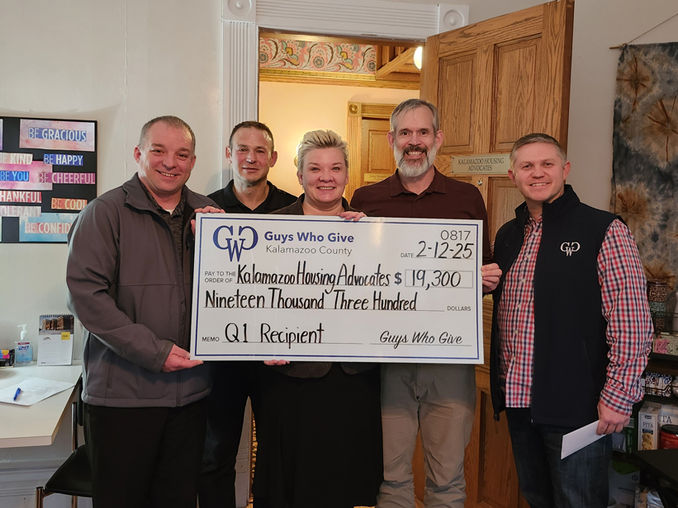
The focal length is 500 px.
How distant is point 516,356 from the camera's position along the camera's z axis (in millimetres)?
1650

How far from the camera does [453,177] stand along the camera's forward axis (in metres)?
2.71

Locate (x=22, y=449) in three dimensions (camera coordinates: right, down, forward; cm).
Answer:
(-160, 99, 249)

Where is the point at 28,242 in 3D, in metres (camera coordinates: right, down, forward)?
(-1.57, -0.06, 2.49)

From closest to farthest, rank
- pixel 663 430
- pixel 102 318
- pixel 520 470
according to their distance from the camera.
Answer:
pixel 102 318 < pixel 520 470 < pixel 663 430

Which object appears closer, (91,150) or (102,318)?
(102,318)

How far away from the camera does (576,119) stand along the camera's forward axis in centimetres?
288

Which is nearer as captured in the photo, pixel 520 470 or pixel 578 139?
pixel 520 470

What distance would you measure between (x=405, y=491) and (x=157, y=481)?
0.85 meters

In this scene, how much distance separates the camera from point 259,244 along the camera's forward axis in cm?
164

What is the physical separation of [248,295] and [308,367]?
305 mm

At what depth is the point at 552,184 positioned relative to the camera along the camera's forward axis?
64.3 inches

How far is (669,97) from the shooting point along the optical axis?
2.64 meters

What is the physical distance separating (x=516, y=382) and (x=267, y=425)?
83cm

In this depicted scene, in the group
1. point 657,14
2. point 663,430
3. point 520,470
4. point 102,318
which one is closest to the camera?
point 102,318

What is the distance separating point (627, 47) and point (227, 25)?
2.16 m

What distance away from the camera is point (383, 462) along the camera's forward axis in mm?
1734

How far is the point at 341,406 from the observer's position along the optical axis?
5.28ft

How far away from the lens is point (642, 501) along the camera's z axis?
90.0 inches

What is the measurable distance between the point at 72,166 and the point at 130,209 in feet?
3.74

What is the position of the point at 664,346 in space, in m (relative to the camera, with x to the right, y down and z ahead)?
(1.46, 0.42, 2.26)

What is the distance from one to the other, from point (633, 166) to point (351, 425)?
7.18ft

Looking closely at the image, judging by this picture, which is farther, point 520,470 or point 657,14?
point 657,14
